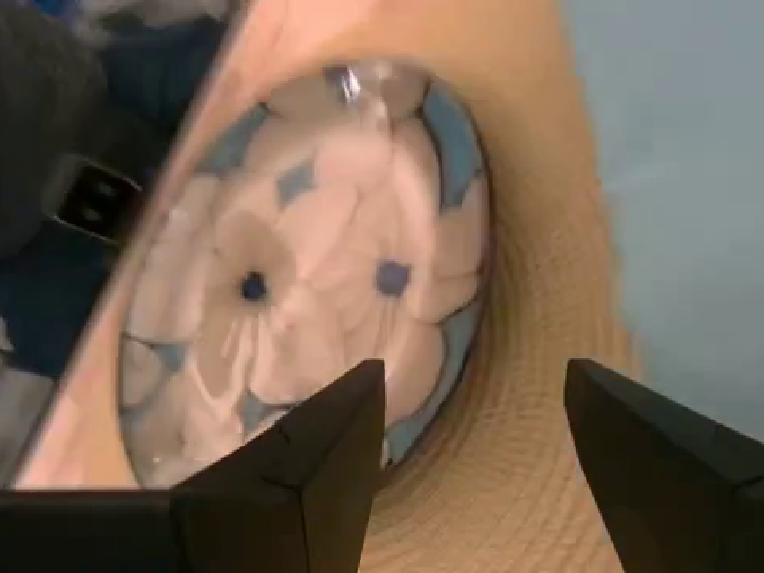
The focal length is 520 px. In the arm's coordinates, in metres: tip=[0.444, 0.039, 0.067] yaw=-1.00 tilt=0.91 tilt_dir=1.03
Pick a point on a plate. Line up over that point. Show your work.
Plate: at (296, 287)
Going straight down, the gripper lands at: (566, 424)
Error right in the picture ≈ -0.113 m
Error up in the picture ≈ 0.069 m
Picture right, in the arm's axes = (cos(yaw), sin(yaw)) = (cos(-1.00), sin(-1.00)) = (0.540, -0.841)
Picture up, in the arm's axes = (-sin(yaw), cos(yaw)) = (0.841, 0.540)
Move = error right × picture right + error up × picture up = -0.113 × (0.540, -0.841) + 0.069 × (0.841, 0.540) = (-0.003, 0.132) m
New position = tip + move = (0.444, 0.039) + (-0.003, 0.132) = (0.441, 0.171) m
Length of the move = √((-0.003)² + 0.132²) = 0.132 m
Lined up before the move (within 0.02 m)? 0.132 ≥ 0.02, so no
